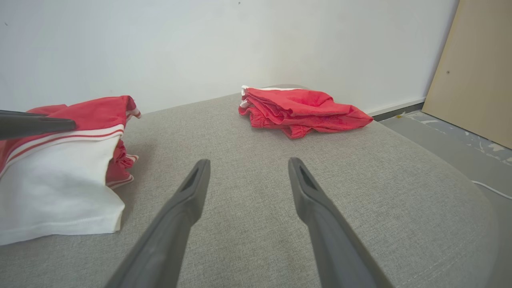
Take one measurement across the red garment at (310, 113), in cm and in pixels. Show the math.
Actual size ≈ 22.0 cm
Edge pixels: (238, 110), (372, 117)
Size in pixels = sqrt((372 - 238)^2 + (117 - 110)^2) = 134 px
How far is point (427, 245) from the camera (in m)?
0.17
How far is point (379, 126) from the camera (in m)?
0.31
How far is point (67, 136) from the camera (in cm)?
18.8
